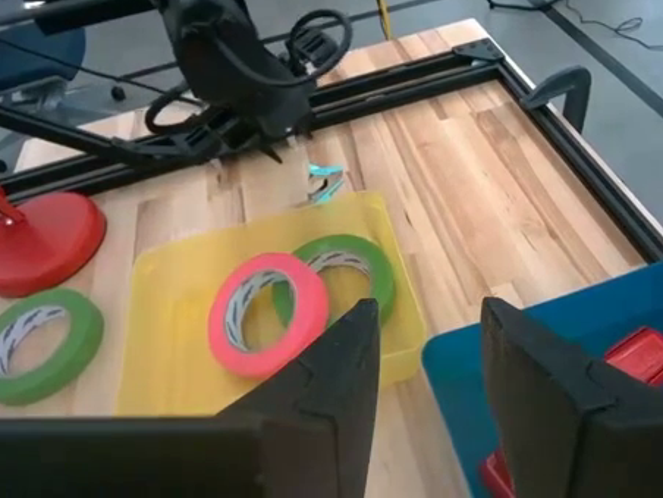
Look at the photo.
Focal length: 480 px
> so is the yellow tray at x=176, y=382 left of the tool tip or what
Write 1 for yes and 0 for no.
1
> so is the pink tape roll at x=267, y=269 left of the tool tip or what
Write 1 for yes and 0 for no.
1
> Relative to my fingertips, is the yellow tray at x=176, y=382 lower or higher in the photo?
lower
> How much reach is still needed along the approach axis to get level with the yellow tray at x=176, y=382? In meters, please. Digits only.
0.277
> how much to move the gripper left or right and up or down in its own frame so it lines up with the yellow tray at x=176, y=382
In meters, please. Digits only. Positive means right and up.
(-0.213, -0.232)
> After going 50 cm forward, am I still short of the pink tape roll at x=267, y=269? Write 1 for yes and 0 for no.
0
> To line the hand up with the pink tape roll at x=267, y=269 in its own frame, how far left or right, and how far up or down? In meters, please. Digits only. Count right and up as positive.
(-0.128, -0.135)
